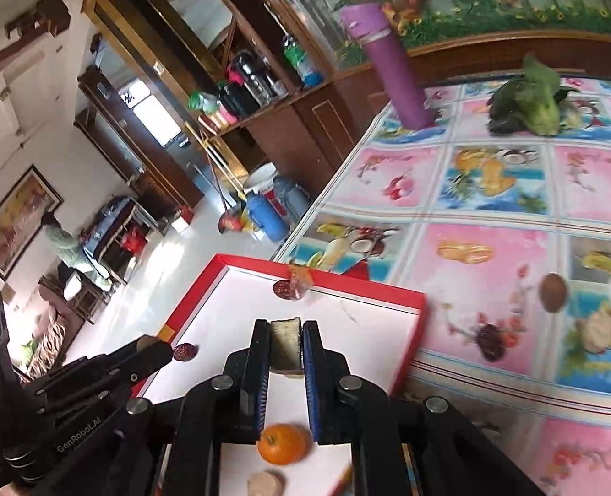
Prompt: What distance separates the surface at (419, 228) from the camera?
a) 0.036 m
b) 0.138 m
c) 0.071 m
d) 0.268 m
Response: d

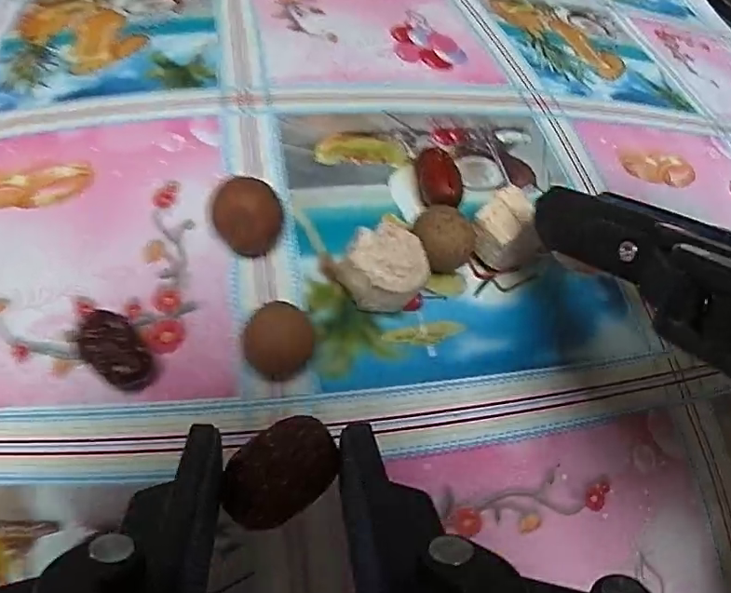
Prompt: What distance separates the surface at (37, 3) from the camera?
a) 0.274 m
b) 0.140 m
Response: a

